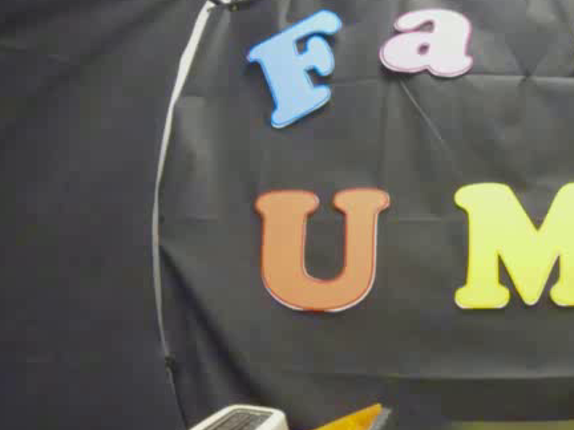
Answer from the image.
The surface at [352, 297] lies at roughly 90.6 centimeters from the camera.
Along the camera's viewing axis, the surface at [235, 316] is 99.5 centimeters out.
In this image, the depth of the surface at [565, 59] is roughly 86.9 centimeters.
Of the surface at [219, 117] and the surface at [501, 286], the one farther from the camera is the surface at [219, 117].
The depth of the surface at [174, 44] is 129.8 centimeters.
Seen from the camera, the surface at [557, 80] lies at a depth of 86.2 centimeters.
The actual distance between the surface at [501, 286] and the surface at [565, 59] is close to 68.7 centimeters.
